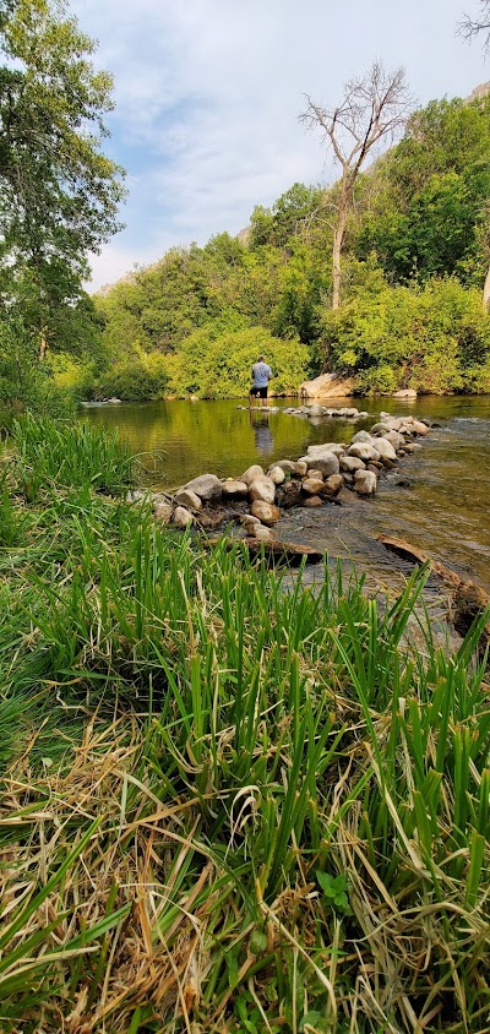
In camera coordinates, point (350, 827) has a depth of 1.7 m.
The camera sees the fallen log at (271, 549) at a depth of 3.5 m.
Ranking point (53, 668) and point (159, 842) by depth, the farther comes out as point (53, 668).
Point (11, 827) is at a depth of 1.7 m.
